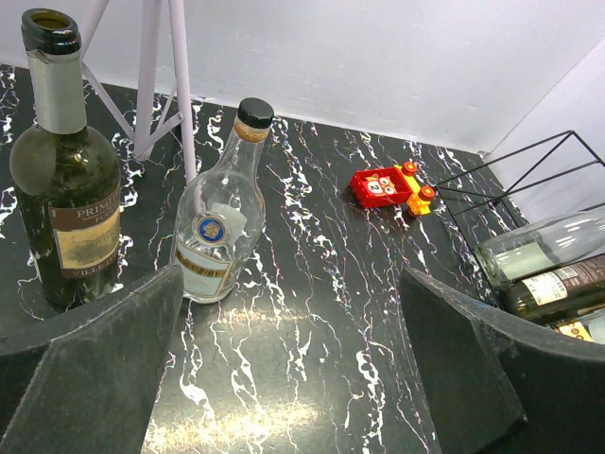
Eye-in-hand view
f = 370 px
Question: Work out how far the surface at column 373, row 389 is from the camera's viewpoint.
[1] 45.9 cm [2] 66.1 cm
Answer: 1

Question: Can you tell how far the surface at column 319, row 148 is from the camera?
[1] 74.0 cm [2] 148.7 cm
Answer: 1

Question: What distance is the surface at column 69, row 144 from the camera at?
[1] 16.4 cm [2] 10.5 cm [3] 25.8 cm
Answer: 3

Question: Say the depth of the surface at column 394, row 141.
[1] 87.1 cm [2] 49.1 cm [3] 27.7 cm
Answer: 1

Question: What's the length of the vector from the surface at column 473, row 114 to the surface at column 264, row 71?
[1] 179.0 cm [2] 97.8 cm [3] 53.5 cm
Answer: 3

